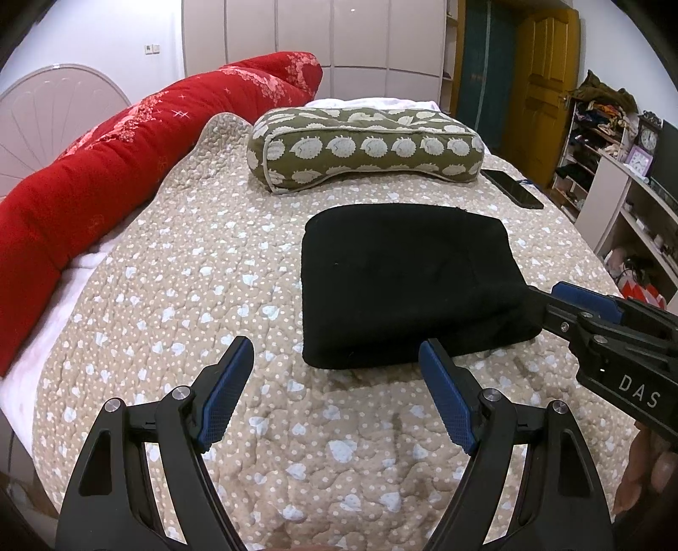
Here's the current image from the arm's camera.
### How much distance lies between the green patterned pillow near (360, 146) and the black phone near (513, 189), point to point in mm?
331

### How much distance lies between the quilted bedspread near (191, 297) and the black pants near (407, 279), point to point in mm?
201

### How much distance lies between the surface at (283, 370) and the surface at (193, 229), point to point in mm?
250

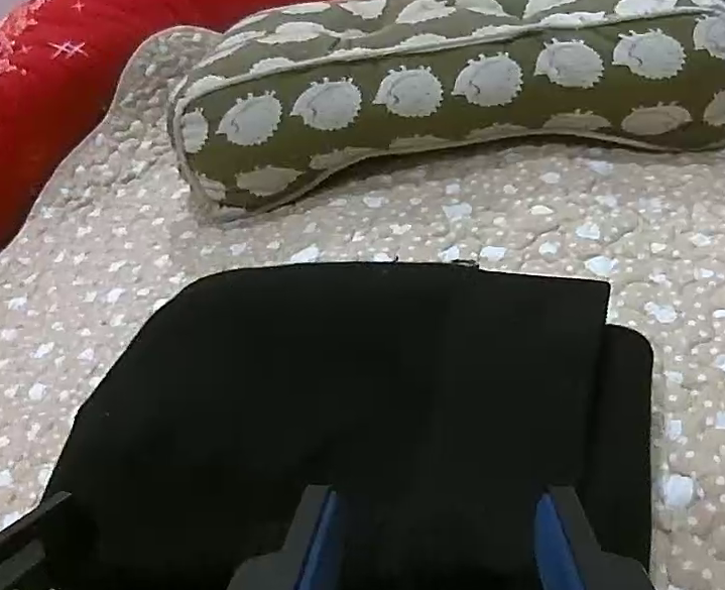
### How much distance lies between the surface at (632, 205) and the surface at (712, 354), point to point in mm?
122

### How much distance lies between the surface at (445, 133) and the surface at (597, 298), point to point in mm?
213

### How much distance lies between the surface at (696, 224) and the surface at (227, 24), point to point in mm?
580

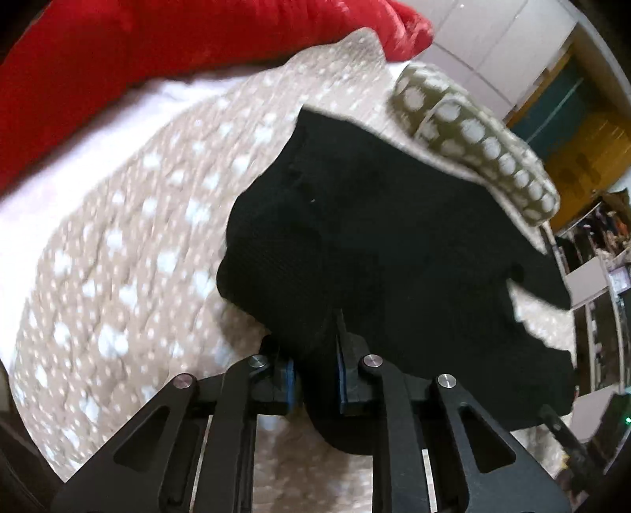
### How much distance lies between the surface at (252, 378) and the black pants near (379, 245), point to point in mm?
122

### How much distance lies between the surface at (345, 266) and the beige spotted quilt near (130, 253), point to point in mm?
129

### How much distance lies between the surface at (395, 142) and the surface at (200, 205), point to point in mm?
256

